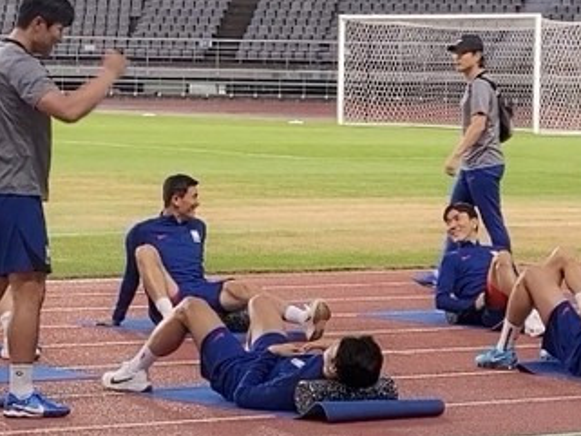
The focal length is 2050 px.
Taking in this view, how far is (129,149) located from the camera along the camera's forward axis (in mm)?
34943

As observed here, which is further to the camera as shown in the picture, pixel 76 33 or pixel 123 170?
pixel 76 33

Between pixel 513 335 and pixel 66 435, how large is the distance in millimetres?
3158

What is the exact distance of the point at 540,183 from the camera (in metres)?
28.3

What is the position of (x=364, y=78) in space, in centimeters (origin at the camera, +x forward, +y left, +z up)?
(5457, -197, 370)

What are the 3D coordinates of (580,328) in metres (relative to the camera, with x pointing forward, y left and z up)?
(11.03, -1.56, -0.60)

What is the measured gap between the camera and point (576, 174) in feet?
99.5

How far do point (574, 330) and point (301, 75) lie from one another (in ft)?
162

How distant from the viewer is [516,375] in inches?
441

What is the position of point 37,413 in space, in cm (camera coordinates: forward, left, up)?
(965, 118, -91)

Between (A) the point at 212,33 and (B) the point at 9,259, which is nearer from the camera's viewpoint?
(B) the point at 9,259

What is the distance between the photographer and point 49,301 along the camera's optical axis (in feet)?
47.9

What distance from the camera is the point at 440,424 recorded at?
9572 mm

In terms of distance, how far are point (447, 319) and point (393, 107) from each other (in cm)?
3881

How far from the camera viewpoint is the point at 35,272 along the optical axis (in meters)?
9.50

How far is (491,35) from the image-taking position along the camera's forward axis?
56.3 m

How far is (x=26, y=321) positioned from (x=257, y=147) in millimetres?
26745

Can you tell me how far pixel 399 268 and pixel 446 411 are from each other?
7.14 m

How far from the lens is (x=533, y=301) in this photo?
11.2 m

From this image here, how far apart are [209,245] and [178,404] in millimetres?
8945

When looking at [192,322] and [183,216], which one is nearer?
[192,322]

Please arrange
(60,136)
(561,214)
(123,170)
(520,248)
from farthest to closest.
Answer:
1. (60,136)
2. (123,170)
3. (561,214)
4. (520,248)

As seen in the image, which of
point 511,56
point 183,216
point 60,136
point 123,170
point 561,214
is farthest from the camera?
point 511,56
